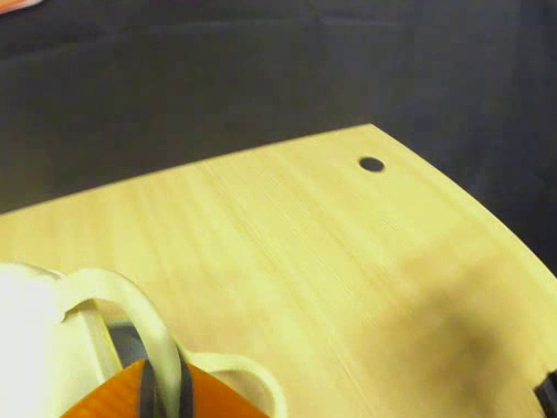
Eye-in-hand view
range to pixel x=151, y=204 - 55.3 centimetres.
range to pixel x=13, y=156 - 42.8 centimetres.
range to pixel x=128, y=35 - 39.9 centimetres.
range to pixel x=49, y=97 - 39.3 centimetres.
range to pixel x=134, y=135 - 52.3 centimetres.
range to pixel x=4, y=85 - 34.5 centimetres.
